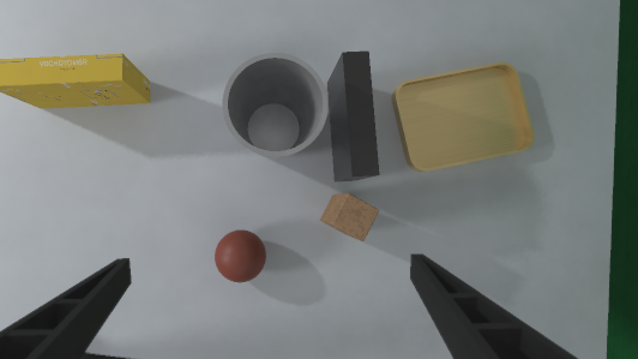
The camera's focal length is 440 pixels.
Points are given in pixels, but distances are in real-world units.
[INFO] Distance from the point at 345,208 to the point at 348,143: 2.5 inches
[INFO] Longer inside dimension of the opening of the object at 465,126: 5.8 inches
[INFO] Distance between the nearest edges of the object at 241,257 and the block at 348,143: 4.3 inches
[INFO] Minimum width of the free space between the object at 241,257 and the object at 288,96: 3.3 inches
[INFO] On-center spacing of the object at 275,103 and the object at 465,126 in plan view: 9.0 inches
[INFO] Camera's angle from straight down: 7°
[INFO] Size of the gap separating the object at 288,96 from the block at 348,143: 1.0 inches
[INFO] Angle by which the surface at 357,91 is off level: 0°
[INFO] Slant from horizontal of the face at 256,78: 85°
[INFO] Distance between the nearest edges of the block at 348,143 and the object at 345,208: 0.6 inches
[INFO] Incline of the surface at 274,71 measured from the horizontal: 85°
